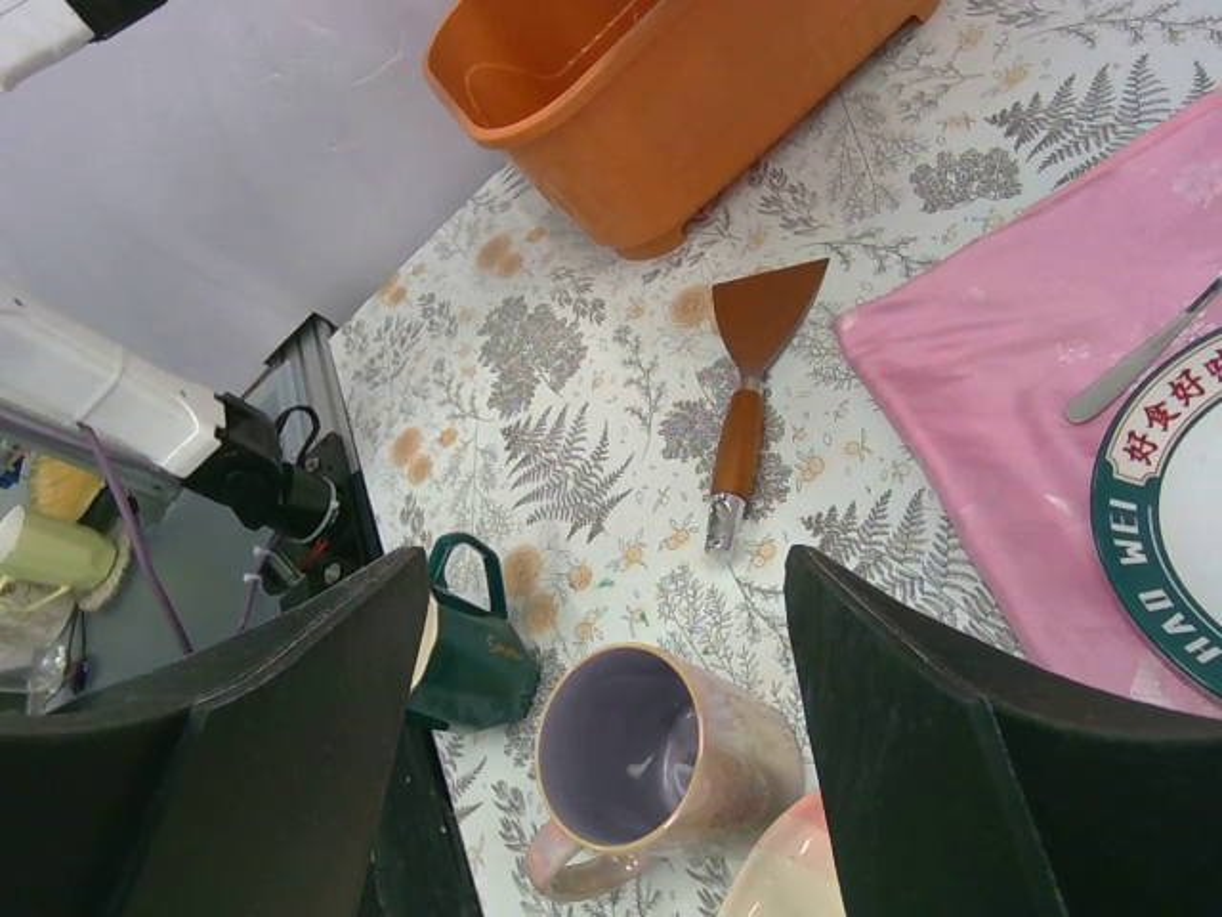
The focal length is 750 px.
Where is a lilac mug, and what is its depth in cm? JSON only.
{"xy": [663, 759], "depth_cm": 38.3}
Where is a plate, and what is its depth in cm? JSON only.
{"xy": [1156, 482], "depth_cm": 34.0}
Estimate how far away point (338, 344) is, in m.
0.860
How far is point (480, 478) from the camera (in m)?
0.622
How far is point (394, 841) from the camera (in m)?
0.511
